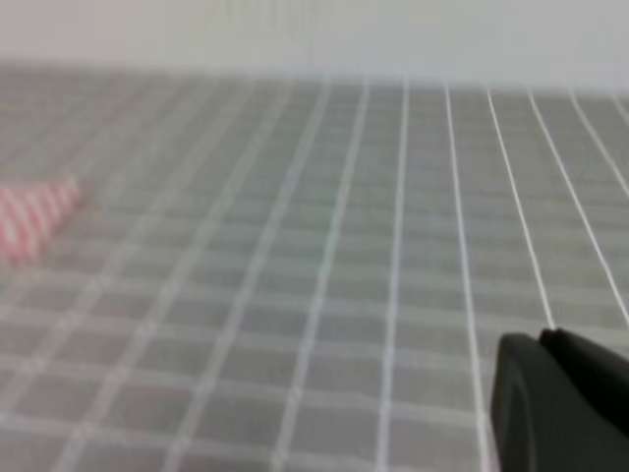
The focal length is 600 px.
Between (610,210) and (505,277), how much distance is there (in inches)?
6.18

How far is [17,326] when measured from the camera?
0.390 metres

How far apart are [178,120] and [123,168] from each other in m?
0.132

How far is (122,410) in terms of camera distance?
33.2 cm

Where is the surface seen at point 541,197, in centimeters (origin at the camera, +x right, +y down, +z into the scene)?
(21.6, -5.1, 54.7)

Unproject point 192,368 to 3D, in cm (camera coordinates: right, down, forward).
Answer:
(-6.7, 6.9, 36.0)

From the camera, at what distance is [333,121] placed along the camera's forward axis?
698mm

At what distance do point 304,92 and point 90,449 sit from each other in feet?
1.893

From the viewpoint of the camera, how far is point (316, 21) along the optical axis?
75.1 cm

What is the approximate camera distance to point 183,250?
0.468 meters

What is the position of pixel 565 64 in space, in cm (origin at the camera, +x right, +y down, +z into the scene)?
(31.4, -22.6, 72.4)

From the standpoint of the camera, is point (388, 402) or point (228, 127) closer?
point (388, 402)

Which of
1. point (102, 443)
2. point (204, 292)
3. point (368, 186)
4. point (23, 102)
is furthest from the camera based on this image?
point (23, 102)

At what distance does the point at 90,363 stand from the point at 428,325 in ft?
0.704

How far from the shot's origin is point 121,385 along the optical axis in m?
0.348

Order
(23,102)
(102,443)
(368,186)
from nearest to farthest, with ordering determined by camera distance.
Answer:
(102,443) < (368,186) < (23,102)

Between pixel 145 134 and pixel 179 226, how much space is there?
20.9 centimetres

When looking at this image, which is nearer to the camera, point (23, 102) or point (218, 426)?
point (218, 426)

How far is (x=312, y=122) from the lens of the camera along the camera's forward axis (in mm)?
694

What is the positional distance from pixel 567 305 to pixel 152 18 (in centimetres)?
63.2

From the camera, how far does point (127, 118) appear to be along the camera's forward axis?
2.301ft

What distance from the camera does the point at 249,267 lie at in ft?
1.471

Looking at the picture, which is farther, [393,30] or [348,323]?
[393,30]
